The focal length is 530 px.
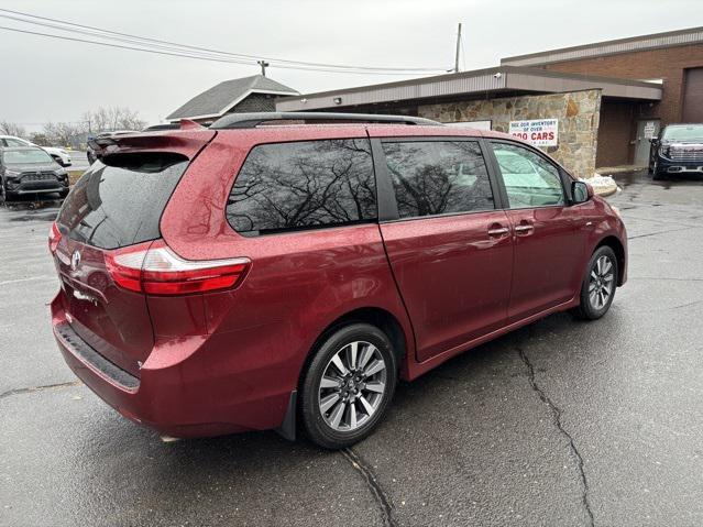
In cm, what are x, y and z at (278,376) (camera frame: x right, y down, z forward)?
(-36, 56, 262)

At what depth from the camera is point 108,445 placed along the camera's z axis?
3.08 metres

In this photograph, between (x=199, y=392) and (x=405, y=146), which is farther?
(x=405, y=146)

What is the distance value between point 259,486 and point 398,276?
1.33 m

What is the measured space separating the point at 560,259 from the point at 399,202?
177 cm

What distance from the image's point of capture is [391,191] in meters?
3.10

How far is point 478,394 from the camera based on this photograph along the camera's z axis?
11.7 ft

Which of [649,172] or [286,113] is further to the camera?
[649,172]

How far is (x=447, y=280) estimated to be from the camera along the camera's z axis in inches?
130

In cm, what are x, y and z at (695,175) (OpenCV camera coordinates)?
(1266, -324, 1953)

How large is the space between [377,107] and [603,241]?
1575cm

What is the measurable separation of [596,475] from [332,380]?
4.69 ft

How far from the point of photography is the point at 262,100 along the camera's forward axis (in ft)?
99.8

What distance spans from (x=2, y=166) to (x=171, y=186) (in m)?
17.5

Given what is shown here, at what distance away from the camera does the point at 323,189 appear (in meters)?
2.83

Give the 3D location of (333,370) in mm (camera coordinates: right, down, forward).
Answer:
(-95, 579, 2887)

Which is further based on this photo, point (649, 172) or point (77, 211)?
point (649, 172)

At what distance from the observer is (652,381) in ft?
12.1

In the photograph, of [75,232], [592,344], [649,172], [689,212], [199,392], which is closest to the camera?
[199,392]

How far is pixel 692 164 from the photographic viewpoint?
59.4ft

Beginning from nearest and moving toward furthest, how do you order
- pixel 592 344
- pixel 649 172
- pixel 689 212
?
pixel 592 344
pixel 689 212
pixel 649 172

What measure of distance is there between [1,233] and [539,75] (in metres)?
13.7

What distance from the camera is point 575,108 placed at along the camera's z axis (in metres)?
15.0
